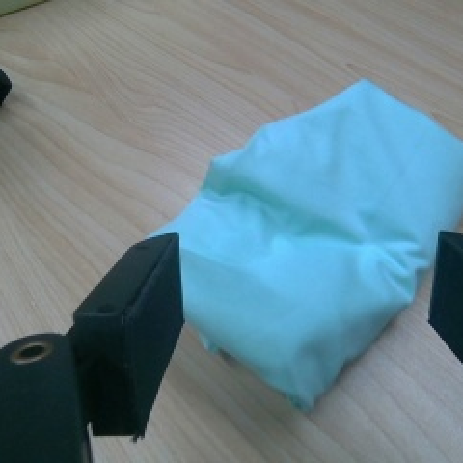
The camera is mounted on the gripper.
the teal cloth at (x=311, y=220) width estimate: 10 cm
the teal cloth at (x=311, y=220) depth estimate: 19 cm
